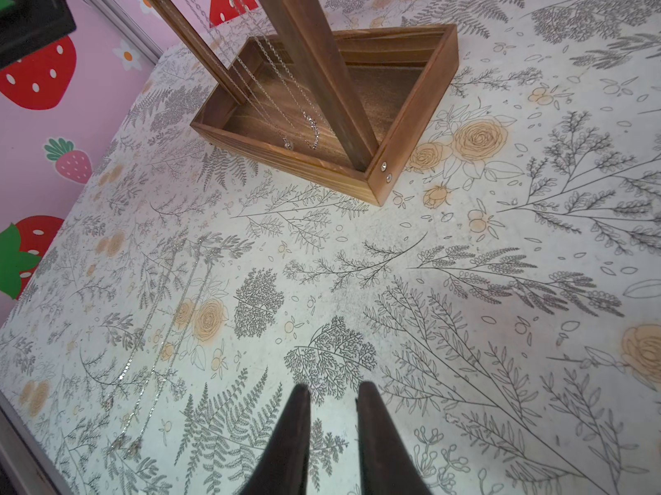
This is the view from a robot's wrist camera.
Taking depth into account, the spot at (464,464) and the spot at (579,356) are 84 millimeters apart.
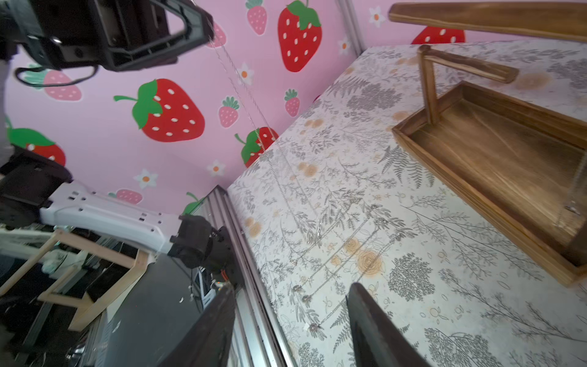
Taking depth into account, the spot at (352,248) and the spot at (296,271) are 117 millimeters apart.
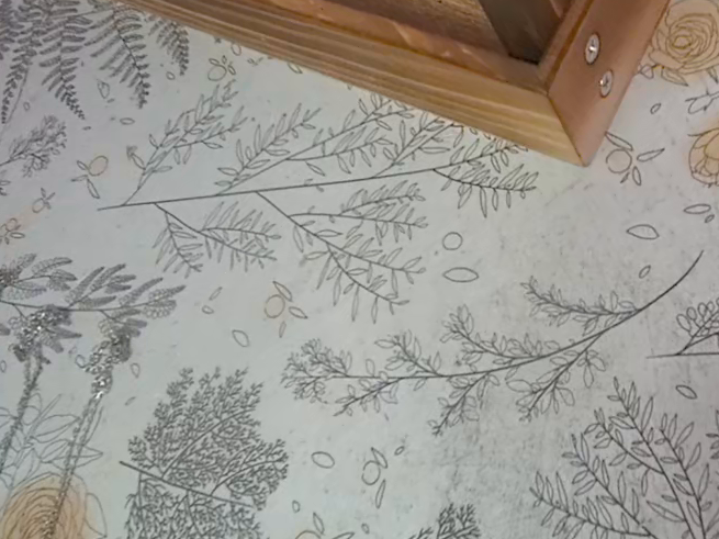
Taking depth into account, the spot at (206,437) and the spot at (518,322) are 105 millimeters apart.
